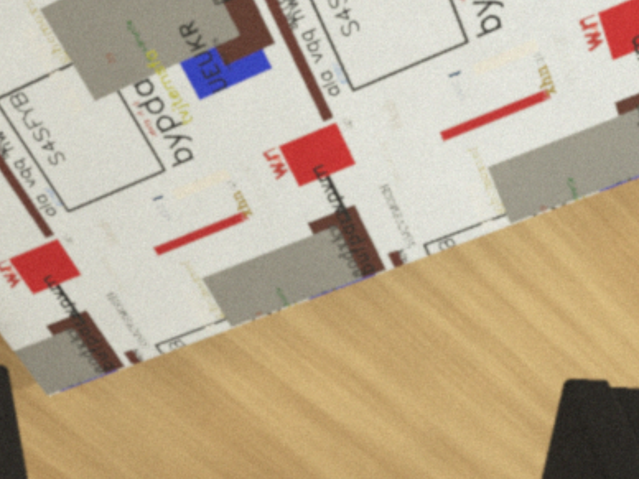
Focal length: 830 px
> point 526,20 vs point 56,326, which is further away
point 56,326
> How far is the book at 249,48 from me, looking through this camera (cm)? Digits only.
18.8
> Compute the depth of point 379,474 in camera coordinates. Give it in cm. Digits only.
27.1
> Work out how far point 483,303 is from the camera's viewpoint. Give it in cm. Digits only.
23.8
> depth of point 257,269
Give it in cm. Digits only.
21.7
